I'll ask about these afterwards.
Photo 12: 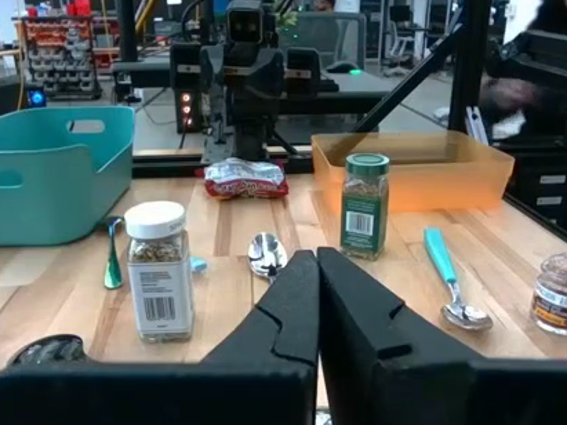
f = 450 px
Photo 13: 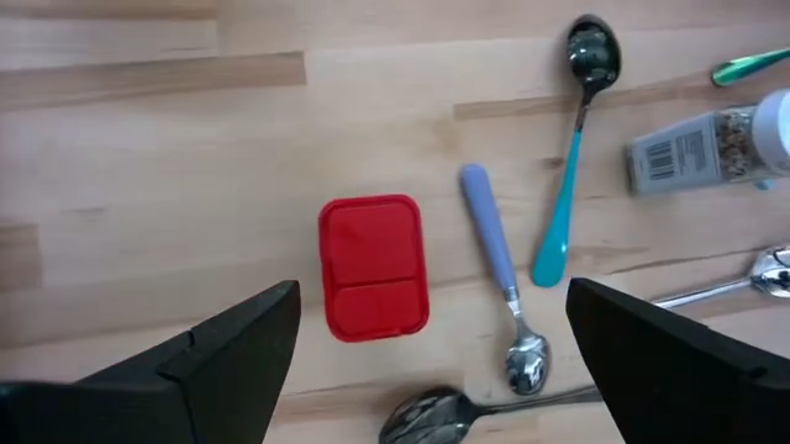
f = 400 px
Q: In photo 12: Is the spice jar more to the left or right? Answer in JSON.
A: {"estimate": "left"}
